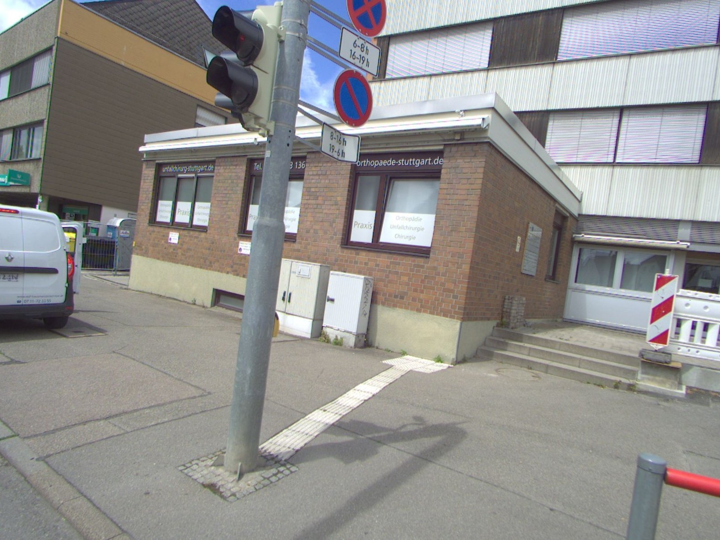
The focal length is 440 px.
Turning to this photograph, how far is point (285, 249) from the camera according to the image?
309 cm

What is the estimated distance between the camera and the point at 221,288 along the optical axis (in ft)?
36.0

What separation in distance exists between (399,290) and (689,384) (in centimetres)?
473

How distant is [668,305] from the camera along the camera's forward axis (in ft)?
21.9

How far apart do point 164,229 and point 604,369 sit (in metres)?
11.4

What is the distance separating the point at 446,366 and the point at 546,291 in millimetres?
5226

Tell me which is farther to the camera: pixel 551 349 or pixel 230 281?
pixel 230 281

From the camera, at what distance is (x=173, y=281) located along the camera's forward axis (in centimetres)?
1229

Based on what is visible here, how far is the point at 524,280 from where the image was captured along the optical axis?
9.43 m

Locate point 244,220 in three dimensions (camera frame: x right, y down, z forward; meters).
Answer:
(-2.81, -1.16, 10.80)

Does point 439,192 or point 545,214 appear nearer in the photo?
point 439,192

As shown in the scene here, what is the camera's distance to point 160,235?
12.8 meters

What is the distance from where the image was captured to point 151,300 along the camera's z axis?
466 inches

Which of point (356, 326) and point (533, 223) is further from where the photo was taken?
point (533, 223)

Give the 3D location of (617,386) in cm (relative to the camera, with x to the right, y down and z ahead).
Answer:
(381, 167, 655)

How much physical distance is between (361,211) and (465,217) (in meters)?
2.27

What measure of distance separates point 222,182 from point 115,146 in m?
12.9

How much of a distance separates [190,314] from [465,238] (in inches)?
255

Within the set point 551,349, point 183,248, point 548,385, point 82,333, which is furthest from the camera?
point 183,248

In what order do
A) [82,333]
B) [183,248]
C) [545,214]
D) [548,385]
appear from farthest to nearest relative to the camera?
[183,248], [545,214], [82,333], [548,385]

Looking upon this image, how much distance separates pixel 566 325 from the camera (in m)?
11.9

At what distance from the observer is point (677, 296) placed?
679 centimetres

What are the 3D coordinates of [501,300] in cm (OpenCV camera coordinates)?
(271, 57, 850)
